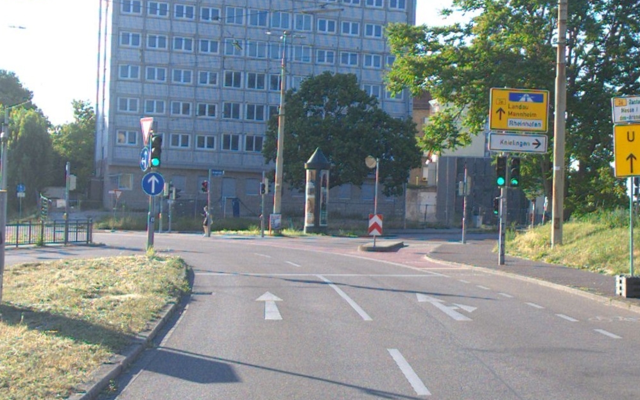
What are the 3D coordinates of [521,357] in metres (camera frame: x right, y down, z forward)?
(2.17, 1.62, 11.08)

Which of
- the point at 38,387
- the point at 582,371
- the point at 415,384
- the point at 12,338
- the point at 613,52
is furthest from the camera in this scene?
the point at 613,52

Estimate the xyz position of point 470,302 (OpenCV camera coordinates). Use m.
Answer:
(2.58, 1.68, 17.66)

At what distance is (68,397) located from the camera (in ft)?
26.0

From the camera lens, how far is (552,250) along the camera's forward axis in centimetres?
3221

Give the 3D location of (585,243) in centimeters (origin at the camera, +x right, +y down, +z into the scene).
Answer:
(806, 126, 3113)

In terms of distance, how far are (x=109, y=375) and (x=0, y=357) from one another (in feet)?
4.52

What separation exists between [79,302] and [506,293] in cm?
864

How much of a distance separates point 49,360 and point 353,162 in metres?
66.4

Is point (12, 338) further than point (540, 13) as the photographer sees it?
No

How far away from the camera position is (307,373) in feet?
32.2

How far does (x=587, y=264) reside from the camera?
27522mm

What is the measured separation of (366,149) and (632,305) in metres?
61.8

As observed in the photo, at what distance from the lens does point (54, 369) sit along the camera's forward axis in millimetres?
9172

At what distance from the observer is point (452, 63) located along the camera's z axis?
5276 cm

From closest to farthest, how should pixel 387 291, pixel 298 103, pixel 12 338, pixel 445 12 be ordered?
pixel 12 338, pixel 387 291, pixel 445 12, pixel 298 103

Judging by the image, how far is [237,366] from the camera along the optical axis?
10334 mm

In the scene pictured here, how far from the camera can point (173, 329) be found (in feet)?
44.6

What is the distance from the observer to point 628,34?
48676 millimetres

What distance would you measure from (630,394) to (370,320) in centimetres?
610

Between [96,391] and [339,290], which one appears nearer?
[96,391]

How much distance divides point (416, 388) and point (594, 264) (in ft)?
61.9

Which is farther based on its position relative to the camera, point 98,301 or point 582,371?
point 98,301
